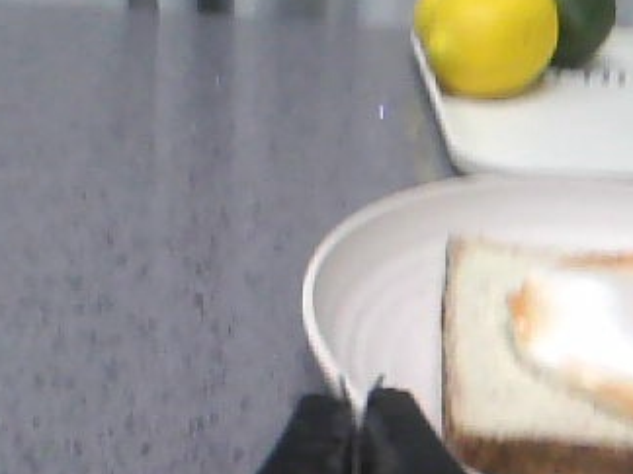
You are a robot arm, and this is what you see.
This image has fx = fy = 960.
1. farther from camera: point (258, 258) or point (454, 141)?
Point (454, 141).
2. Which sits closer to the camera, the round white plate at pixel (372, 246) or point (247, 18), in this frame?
The round white plate at pixel (372, 246).
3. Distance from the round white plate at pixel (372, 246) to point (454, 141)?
0.133 m.
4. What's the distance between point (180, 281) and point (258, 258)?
0.033 m.
